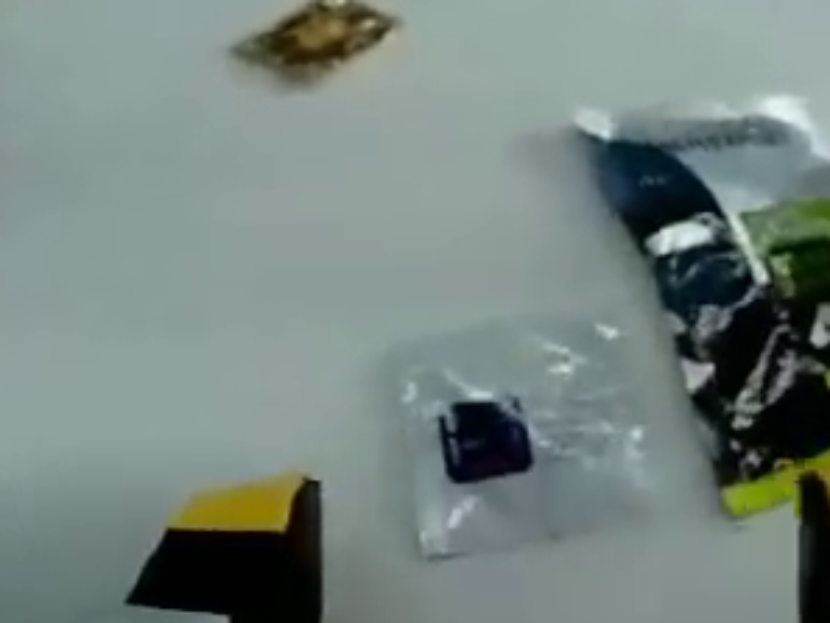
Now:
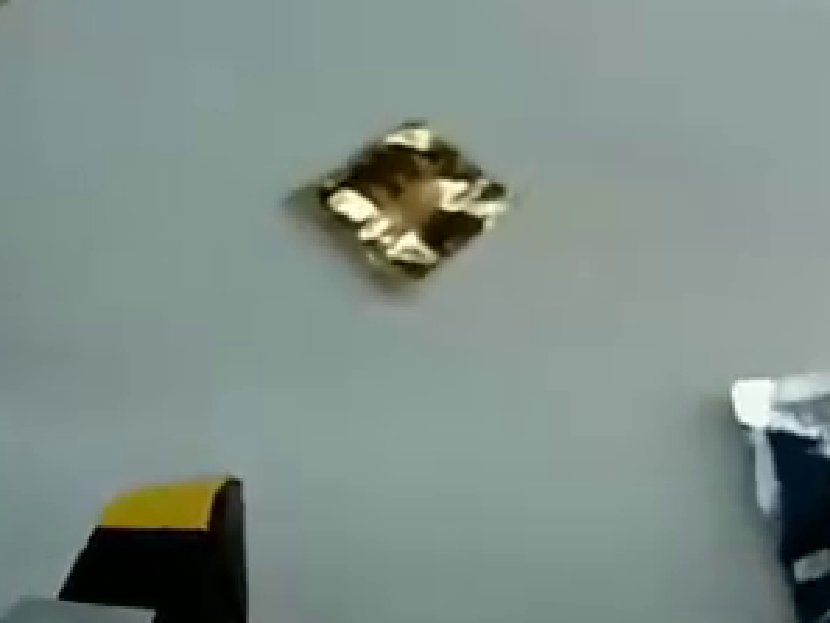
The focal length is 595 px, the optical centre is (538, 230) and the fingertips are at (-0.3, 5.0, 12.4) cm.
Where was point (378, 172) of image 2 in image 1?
[300, 23]
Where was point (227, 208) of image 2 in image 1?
[184, 62]
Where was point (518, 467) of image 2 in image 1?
[394, 173]
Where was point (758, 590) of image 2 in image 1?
[615, 259]
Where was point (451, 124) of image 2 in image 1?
out of view
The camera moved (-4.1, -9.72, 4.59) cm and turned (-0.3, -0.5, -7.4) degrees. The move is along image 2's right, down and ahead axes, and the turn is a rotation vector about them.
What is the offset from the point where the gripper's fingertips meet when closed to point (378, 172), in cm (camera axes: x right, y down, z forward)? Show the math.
Same point in image 1: (300, 23)
Lens distortion: too large to triangulate
Depth by eye ≈ 22.1 cm
Right of the camera ≈ -6.1 cm
Down from the camera ≈ -2.2 cm
From the fingertips = (right, down, depth) - fingertips = (-6.1, -2.2, 22.1) - (-0.3, 5.0, 12.4) = (-5.8, -7.2, 9.7) cm
Would closing now pinch that exact spot? no
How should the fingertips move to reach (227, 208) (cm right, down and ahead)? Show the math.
Same point in image 1: (184, 62)
Lens distortion: too large to triangulate
Depth by eye ≈ 20.2 cm
Right of the camera ≈ -11.7 cm
Down from the camera ≈ -0.8 cm
From the fingertips = (right, down, depth) - fingertips = (-11.7, -0.8, 20.2) - (-0.3, 5.0, 12.4) = (-11.4, -5.8, 7.8) cm
Would closing now pinch that exact spot? no
